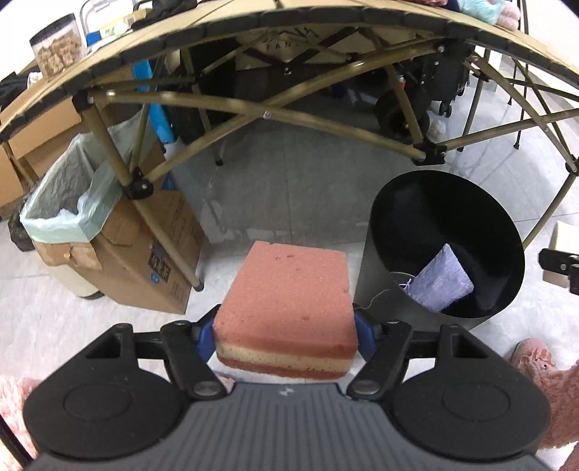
<question>From the camera's point of view, is the surface at (74, 194) or the surface at (186, 376) farther away? Answer in a sentence.</question>
<answer>My answer is the surface at (74, 194).</answer>
<question>Find the distance between the surface at (220, 270) and the camera. Measure in m. Tell me briefly.</question>
<answer>0.600 m, roughly.</answer>
<question>Work out which of the surface at (144, 247) and the surface at (453, 341) is closer to the camera. Answer in a sentence.</question>
<answer>The surface at (453, 341) is in front.</answer>
<question>what depth is the surface at (376, 362) at
Measure in m. Answer in a sentence.</question>
<answer>That's 0.070 m.</answer>
<question>what's the real distance the surface at (453, 341) to the surface at (133, 317)
Measure in m. Tell me briefly.</question>
<answer>roughly 0.647 m</answer>
<question>What's the range from the camera to the surface at (133, 317) in m? Answer in a sentence.</question>
<answer>It's 0.547 m away.</answer>
